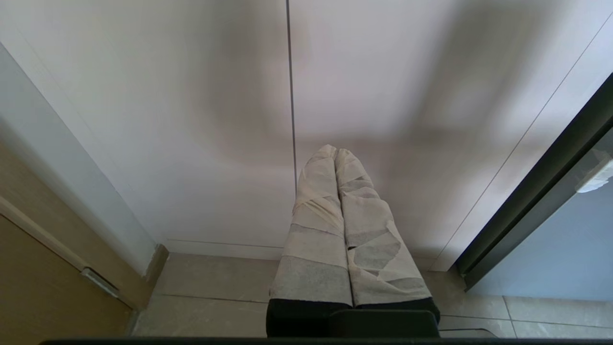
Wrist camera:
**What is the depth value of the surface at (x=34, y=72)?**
approx. 53.5 centimetres

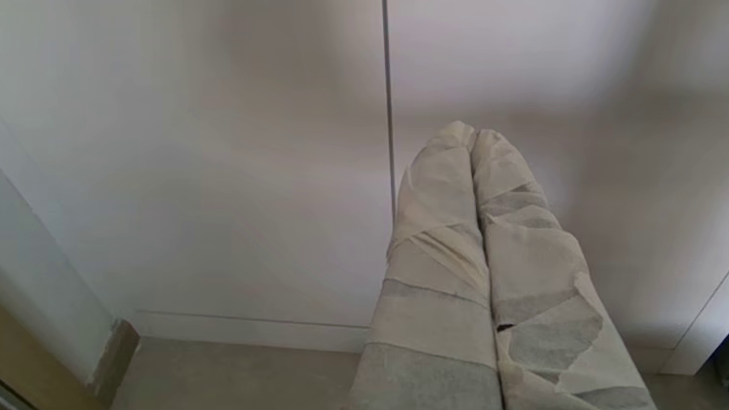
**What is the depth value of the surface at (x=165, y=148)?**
approx. 72.3 centimetres

